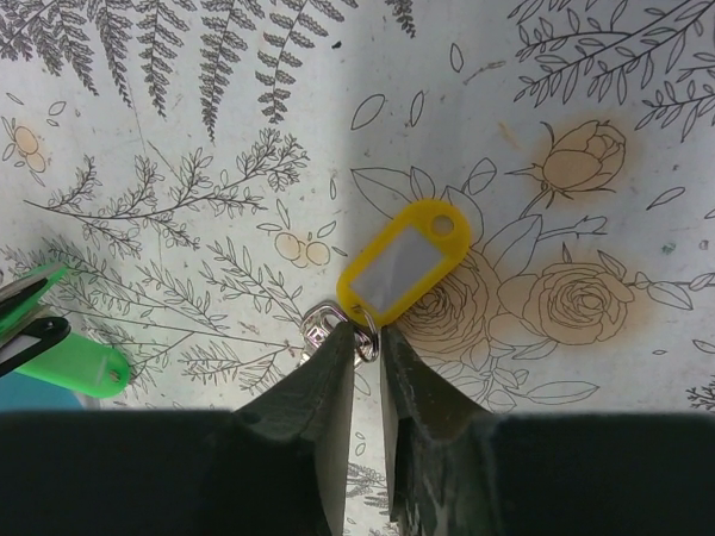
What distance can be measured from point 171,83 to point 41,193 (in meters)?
0.08

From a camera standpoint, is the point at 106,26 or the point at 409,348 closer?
the point at 409,348

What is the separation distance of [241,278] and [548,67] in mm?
112

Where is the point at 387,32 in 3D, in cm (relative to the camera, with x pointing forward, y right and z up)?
(11.6, 0.8, 5.8)

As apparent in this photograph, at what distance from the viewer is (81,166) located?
16.5 cm

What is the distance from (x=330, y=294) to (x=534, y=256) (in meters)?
0.06

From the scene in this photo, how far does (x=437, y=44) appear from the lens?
11.3 centimetres

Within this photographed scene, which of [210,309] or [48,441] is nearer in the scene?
[48,441]

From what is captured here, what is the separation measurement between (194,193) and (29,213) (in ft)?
0.26

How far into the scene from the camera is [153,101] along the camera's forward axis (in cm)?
14.5

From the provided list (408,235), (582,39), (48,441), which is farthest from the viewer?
(408,235)

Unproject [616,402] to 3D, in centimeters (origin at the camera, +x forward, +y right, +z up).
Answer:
(13.4, 7.7, -4.0)

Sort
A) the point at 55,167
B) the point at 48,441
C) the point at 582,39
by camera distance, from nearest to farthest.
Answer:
the point at 48,441 → the point at 582,39 → the point at 55,167

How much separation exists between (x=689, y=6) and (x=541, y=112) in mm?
34

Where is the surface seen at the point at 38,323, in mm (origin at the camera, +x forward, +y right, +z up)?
(170, -115, -20)

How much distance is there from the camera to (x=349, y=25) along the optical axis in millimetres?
118

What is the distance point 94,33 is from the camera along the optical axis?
0.14 meters

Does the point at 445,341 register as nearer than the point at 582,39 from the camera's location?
No

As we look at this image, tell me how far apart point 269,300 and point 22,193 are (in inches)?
4.23

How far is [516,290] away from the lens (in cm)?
13.1

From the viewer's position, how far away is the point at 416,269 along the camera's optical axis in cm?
13.6

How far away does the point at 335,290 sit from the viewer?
15.1 cm

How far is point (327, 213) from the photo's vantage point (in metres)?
0.14
